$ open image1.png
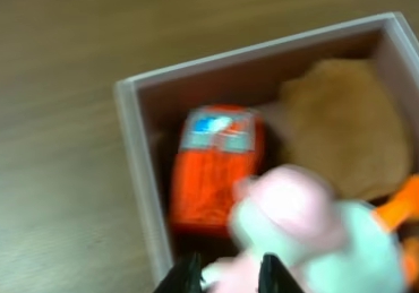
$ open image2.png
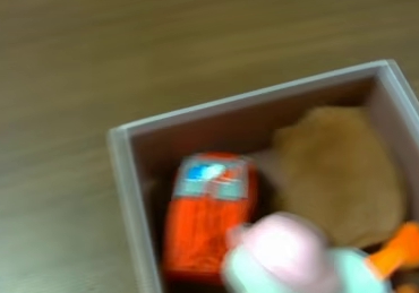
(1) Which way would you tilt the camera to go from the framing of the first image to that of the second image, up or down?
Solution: Up
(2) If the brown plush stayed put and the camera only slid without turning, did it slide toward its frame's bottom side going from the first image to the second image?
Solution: No
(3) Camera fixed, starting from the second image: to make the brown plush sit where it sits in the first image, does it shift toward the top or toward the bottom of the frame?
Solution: Toward the top
